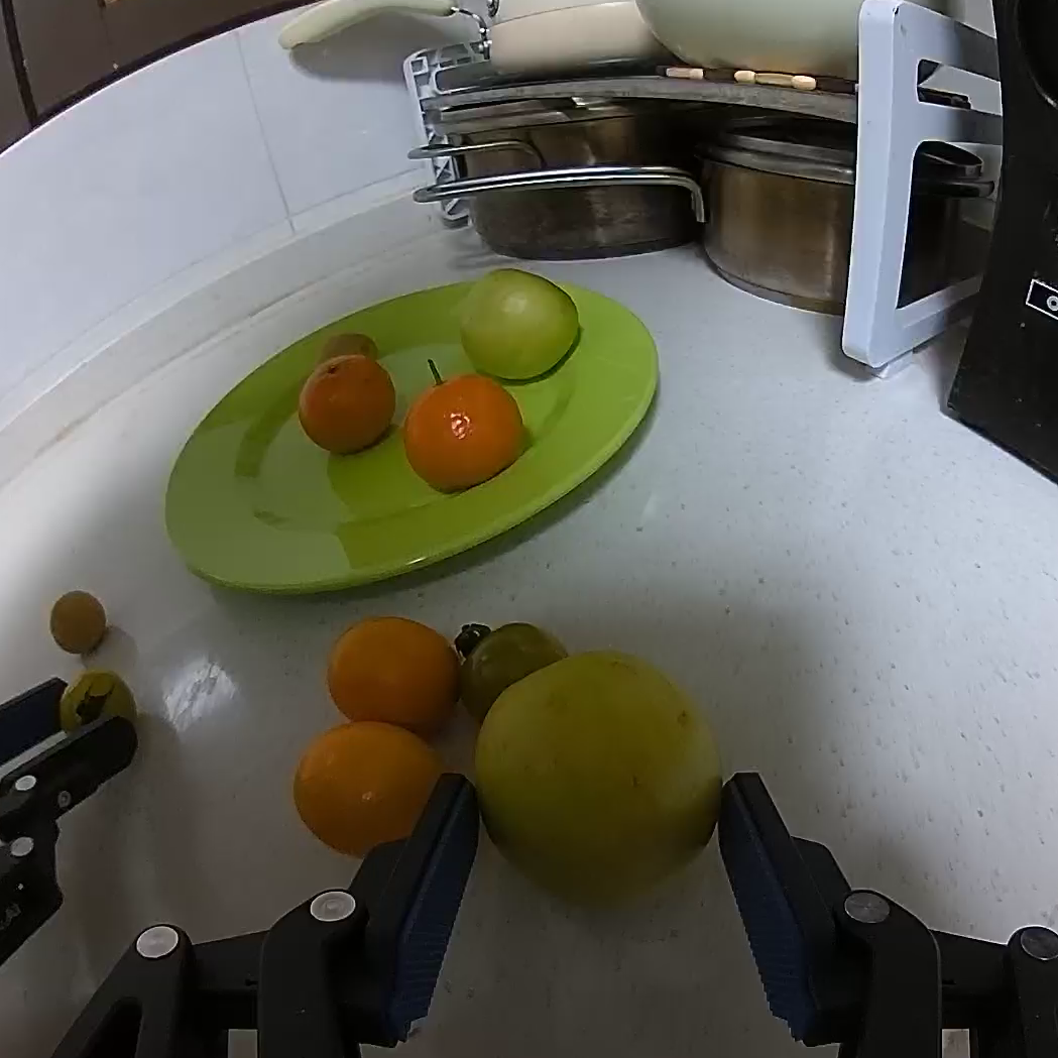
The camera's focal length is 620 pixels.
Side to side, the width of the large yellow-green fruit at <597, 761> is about 2 inches.
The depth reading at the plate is 9 inches.
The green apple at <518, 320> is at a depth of 9 inches.
